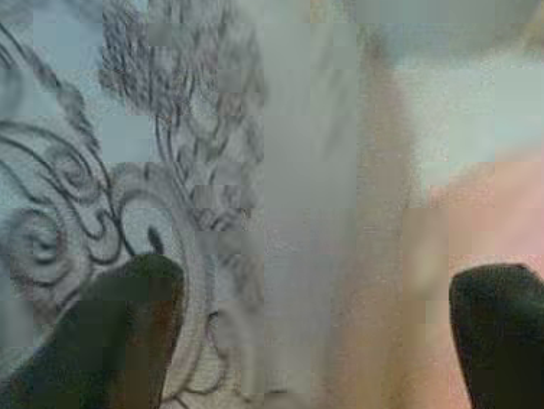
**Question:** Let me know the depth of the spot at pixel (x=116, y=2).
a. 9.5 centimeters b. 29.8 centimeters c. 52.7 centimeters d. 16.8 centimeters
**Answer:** d

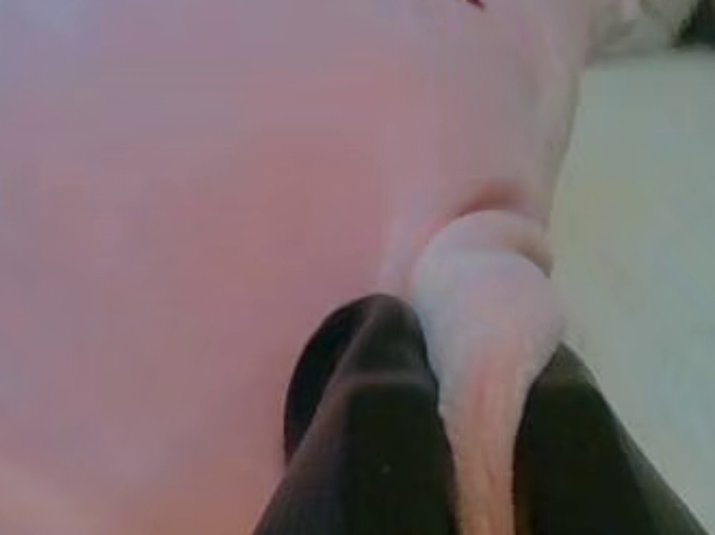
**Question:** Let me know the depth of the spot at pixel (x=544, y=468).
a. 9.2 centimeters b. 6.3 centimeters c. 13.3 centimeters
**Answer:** b

